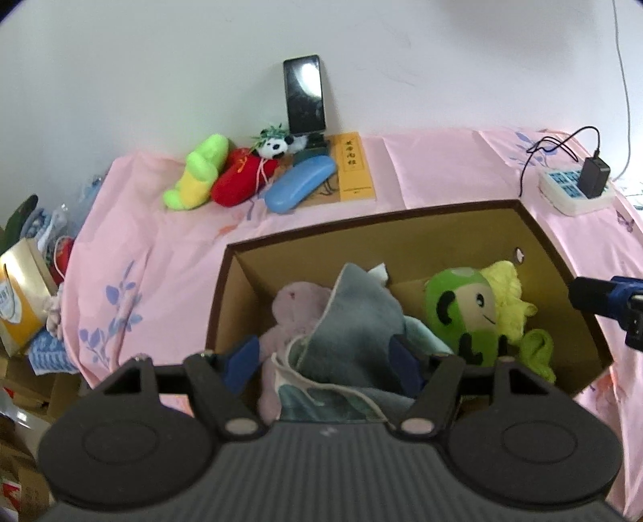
estimated depth of the small panda at (275,144) (centimeters) ... 53.5
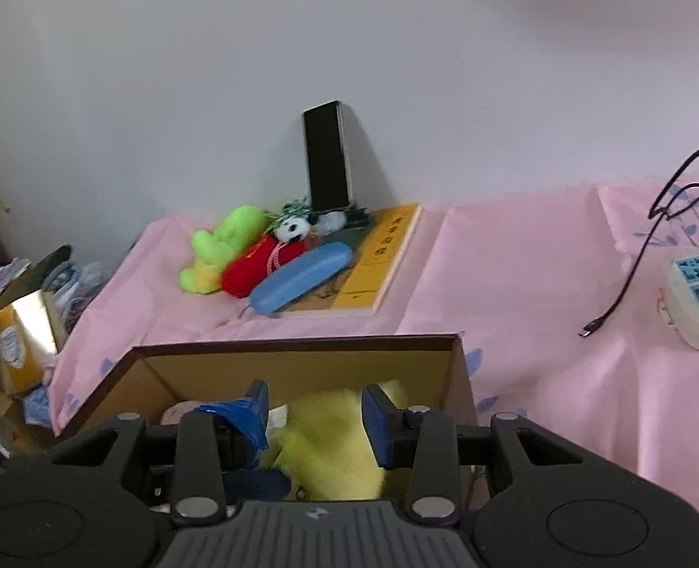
estimated depth of the yellow book at (386,254) (centimeters) ... 54.1
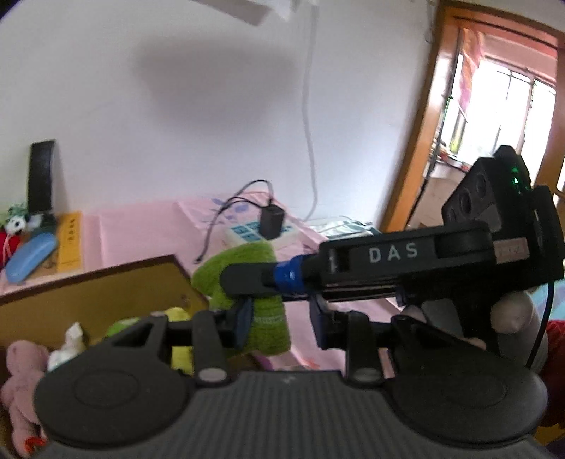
estimated depth of the spot at pixel (273,178) (centimeters) ... 89.3
